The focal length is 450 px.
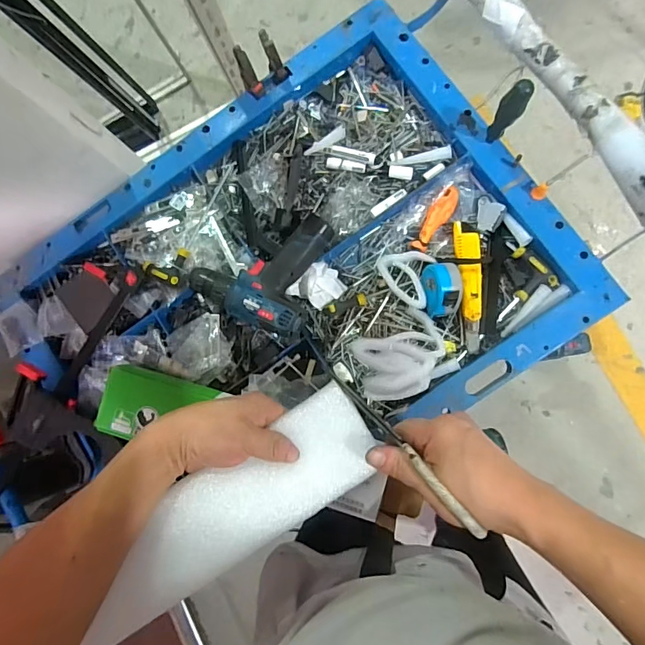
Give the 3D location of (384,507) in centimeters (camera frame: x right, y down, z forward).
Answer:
(8.7, 26.0, 62.9)

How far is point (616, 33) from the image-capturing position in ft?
4.633

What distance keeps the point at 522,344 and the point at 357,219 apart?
0.973ft

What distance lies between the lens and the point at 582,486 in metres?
1.293

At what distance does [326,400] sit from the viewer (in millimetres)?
434

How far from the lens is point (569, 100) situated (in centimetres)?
60.2

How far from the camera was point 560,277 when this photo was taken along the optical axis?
2.066 ft

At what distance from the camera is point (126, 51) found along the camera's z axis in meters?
1.660

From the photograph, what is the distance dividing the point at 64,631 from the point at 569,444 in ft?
4.415

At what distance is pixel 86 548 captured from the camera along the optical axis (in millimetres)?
339

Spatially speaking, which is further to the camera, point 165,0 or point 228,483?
point 165,0

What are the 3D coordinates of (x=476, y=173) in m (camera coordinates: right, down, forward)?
(0.227, -0.219, 0.663)

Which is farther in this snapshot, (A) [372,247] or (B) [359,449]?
(A) [372,247]

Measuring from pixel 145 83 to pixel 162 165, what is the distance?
1239 mm

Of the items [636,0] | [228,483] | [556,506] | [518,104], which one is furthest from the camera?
[636,0]

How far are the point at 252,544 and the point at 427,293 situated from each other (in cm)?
39.2

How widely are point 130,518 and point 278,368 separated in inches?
12.87

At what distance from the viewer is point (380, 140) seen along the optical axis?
694 mm

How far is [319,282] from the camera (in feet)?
2.210

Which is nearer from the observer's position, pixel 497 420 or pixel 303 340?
pixel 303 340

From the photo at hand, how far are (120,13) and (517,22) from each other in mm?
1622

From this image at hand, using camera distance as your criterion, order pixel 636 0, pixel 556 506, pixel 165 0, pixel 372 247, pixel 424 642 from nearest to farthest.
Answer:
pixel 424 642, pixel 556 506, pixel 372 247, pixel 636 0, pixel 165 0

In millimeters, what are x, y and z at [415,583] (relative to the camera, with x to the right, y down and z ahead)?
(84, 238, 409)
